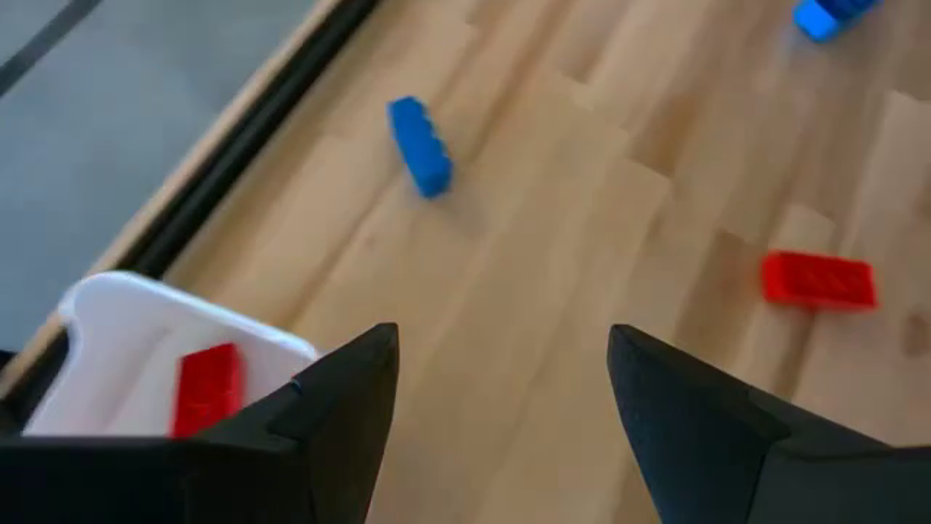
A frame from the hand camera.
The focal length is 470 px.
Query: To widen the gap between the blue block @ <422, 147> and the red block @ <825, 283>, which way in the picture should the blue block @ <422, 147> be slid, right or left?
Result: Left.
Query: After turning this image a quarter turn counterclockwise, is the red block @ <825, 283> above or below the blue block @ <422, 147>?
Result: Above.
